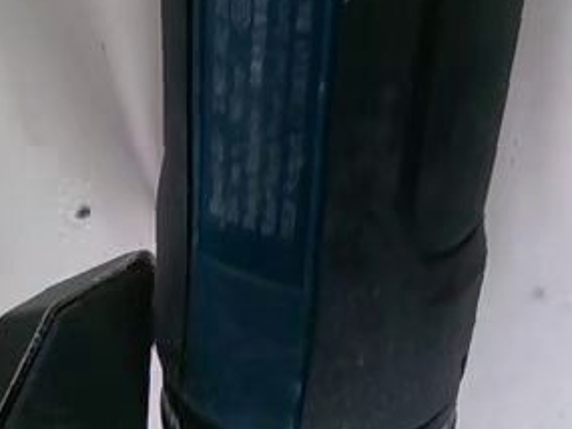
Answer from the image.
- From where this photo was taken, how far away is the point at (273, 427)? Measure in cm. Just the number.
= 8.6
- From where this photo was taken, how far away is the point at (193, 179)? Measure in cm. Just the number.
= 7.7
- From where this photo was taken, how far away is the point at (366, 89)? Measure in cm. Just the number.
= 6.8
